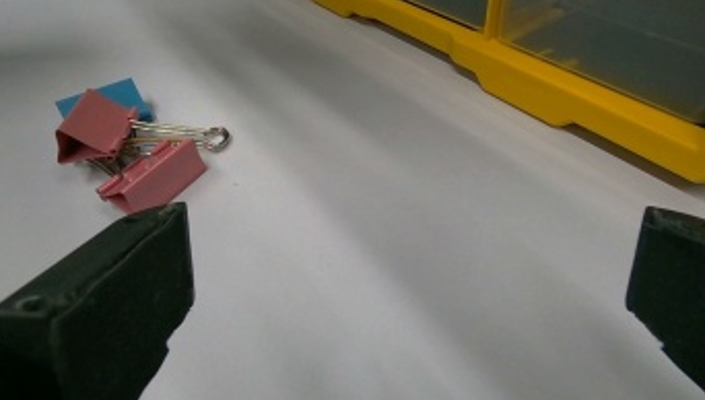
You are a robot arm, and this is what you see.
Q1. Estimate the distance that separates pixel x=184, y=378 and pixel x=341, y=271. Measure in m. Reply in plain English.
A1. I get 0.065 m.

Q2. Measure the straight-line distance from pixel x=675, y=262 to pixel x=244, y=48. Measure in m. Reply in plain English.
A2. roughly 0.300 m

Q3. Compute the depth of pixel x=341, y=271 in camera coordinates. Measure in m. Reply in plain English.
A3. 0.176 m from the camera.

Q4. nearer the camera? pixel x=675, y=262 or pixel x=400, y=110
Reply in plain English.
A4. Pixel x=675, y=262 is nearer.

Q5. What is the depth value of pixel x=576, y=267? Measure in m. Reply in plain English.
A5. Somewhere near 0.167 m.

